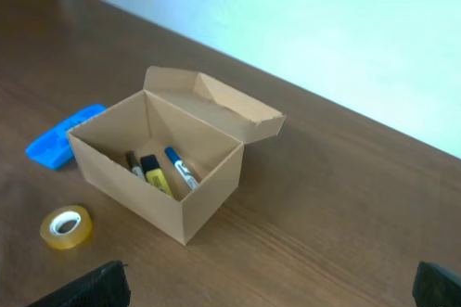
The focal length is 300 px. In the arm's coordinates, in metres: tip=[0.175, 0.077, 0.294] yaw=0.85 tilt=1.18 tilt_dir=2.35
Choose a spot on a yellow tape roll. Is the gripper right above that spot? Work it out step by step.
Yellow tape roll: pixel (67, 225)
Spot straight below the gripper: below the picture
Offset right in the picture: about -0.234 m
Offset up in the picture: about 0.177 m
Picture right, in the arm's axes = (cos(yaw), sin(yaw)) = (cos(0.85), sin(0.85)) = (0.660, 0.751)
Picture up, in the arm's axes = (-sin(yaw), cos(yaw)) = (-0.751, 0.660)
Move = offset right * picture right + offset up * picture up = -0.234 * (0.660, 0.751) + 0.177 * (-0.751, 0.660) = (-0.287, -0.059) m
New position = tip + move = (0.175, 0.077) + (-0.287, -0.059) = (-0.112, 0.018) m
Length of the move = sqrt((-0.287)^2 + (-0.059)^2) = 0.293 m
Lined up (within 0.02 m)? 0.293 >= 0.02, so no
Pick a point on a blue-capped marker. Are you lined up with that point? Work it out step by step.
Blue-capped marker: pixel (178, 162)
Spot straight below the gripper: below the picture
Offset right in the picture: about -0.112 m
Offset up in the picture: about 0.303 m
Picture right, in the arm's axes = (cos(yaw), sin(yaw)) = (cos(0.85), sin(0.85)) = (0.660, 0.751)
Picture up, in the arm's axes = (-sin(yaw), cos(yaw)) = (-0.751, 0.660)
Move = offset right * picture right + offset up * picture up = -0.112 * (0.660, 0.751) + 0.303 * (-0.751, 0.660) = (-0.301, 0.116) m
New position = tip + move = (0.175, 0.077) + (-0.301, 0.116) = (-0.126, 0.193) m
Length of the move = sqrt((-0.301)^2 + 0.116^2) = 0.323 m
Lined up (within 0.02 m)? 0.323 >= 0.02, so no
